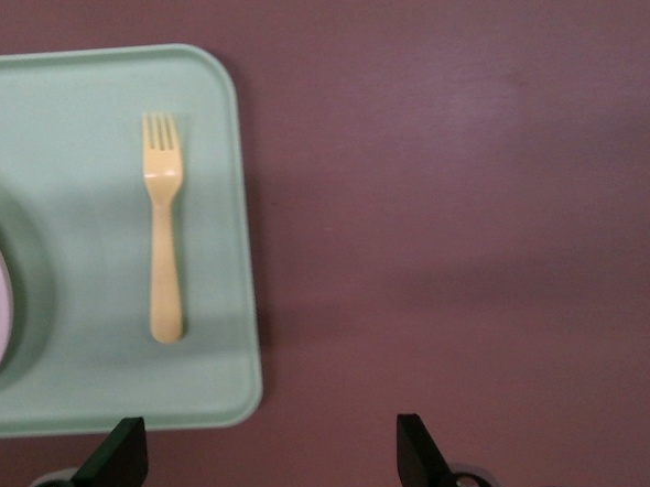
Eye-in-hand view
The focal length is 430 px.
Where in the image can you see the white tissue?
No white tissue in this image.

